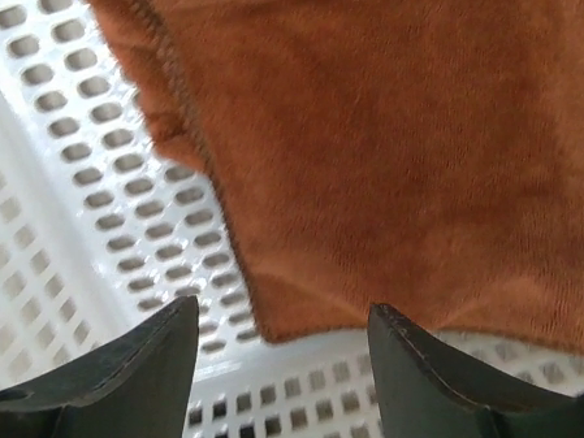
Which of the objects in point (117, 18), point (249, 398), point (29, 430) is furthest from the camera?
point (249, 398)

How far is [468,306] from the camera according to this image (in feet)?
0.63

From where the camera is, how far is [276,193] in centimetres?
17.4

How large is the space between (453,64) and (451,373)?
107 millimetres

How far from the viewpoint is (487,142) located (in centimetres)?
17.2

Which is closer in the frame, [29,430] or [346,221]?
[29,430]

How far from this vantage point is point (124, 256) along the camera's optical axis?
0.679 ft

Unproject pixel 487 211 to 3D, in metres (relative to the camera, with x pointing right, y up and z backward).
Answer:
(0.070, 0.003, -0.183)

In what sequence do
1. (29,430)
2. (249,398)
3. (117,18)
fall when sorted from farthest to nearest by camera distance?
1. (249,398)
2. (117,18)
3. (29,430)

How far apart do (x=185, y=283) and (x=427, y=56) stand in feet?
0.43

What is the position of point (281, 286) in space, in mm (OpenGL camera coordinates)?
(-4, -26, -200)

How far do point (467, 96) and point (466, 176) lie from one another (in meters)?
0.03

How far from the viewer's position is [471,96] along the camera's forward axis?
164 millimetres

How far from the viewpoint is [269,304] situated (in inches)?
8.08

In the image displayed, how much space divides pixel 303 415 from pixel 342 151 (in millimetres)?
103

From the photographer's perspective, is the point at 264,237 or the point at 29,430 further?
the point at 264,237

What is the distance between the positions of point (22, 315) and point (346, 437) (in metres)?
0.12

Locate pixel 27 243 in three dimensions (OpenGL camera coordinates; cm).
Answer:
(-9.8, -0.9, -18.8)

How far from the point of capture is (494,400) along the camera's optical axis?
73mm

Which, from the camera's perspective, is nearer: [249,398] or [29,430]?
[29,430]

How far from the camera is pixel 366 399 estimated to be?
195mm

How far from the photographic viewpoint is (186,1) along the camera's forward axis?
0.460 feet

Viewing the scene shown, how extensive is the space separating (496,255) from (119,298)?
0.501 ft
